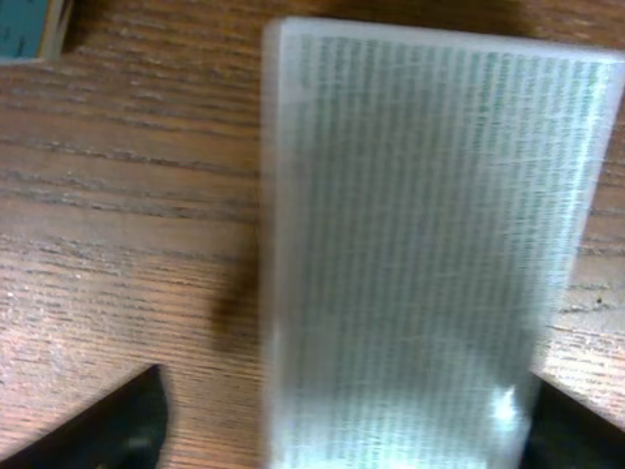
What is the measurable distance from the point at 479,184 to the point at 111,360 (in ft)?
0.338

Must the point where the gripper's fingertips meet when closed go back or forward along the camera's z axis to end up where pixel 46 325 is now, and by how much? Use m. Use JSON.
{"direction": "forward", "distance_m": 0.018}

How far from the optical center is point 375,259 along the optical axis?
86mm

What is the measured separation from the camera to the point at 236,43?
8.7cm

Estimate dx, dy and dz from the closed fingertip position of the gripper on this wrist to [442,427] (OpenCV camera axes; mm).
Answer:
(24, 10, -2)

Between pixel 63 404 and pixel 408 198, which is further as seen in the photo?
pixel 63 404

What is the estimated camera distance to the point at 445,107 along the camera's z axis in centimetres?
7.8

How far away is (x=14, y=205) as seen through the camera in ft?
0.339

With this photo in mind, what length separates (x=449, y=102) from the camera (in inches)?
3.07

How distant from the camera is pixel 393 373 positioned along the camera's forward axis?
92mm

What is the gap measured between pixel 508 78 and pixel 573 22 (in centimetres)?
2.1

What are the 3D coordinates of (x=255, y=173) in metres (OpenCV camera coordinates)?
(-0.013, -0.014, 0.097)

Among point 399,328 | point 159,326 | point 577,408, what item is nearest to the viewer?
point 577,408

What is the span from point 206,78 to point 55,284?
0.064m

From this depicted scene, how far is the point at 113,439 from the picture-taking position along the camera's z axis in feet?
0.237

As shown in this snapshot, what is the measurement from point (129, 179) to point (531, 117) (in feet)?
0.287

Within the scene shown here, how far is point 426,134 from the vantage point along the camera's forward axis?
0.080 metres

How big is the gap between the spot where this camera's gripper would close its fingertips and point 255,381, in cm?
2.9

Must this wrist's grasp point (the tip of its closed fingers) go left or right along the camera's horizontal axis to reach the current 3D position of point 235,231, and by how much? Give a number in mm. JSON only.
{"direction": "left", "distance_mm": 23}

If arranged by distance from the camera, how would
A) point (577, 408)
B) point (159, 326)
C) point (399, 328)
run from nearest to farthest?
point (577, 408) → point (399, 328) → point (159, 326)

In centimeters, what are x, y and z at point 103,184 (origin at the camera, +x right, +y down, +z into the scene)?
(-4.8, -1.2, 10.1)

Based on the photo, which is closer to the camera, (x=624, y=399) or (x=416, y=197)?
(x=416, y=197)

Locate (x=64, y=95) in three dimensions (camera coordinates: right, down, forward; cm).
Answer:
(-5.4, -3.0, 9.5)

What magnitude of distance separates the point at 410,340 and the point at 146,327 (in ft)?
0.223

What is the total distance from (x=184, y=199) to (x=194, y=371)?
0.047 meters

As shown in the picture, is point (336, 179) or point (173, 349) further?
point (173, 349)

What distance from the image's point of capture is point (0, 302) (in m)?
0.112
